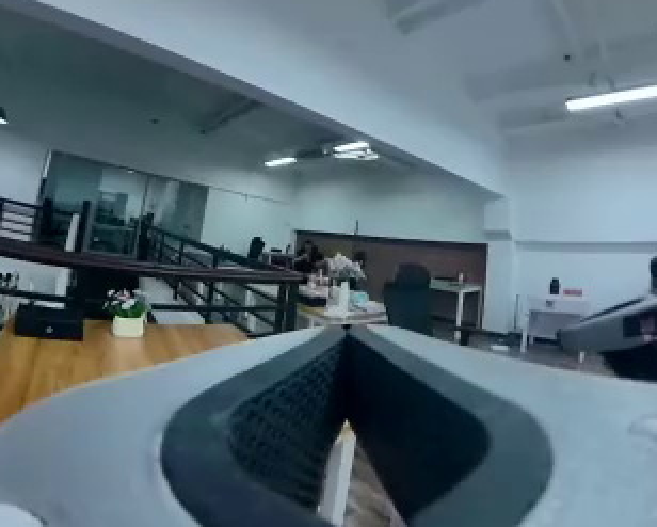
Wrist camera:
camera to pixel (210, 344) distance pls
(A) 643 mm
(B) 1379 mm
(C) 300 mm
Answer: B
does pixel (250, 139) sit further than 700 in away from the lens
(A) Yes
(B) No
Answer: B
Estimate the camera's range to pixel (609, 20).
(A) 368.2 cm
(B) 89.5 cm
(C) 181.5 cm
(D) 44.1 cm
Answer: C
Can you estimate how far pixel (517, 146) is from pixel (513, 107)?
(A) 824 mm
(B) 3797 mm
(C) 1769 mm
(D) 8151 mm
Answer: A
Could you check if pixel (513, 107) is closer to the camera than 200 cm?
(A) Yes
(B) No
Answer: B
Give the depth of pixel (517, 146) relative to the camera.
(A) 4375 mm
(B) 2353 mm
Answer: A
